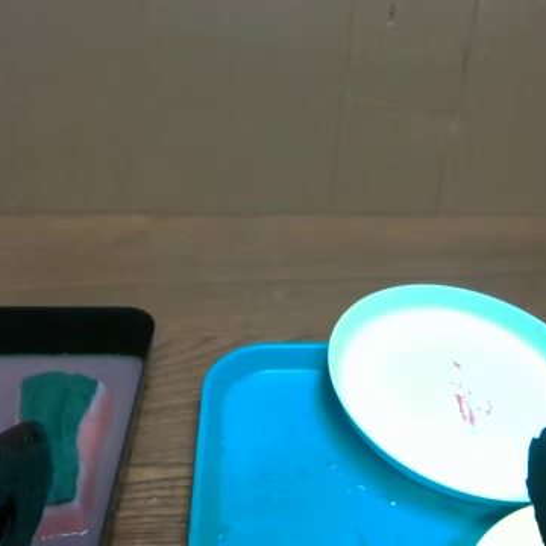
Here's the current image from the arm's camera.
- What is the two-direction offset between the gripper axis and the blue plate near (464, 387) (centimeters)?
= right 12.1, then down 14.7
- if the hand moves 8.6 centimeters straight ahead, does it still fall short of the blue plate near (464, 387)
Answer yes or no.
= Yes.
